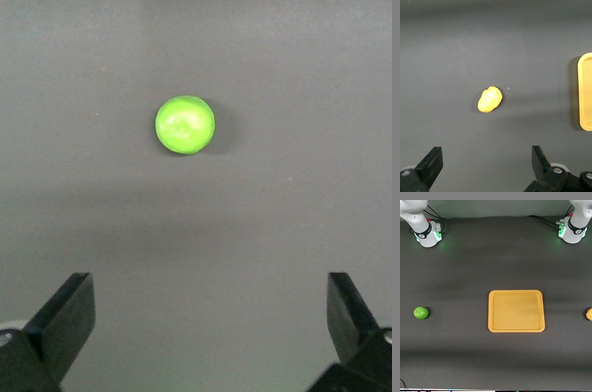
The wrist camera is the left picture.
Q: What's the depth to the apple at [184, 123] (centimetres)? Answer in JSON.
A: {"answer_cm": 49.9}
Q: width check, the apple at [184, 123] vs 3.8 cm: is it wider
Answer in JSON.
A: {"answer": true}
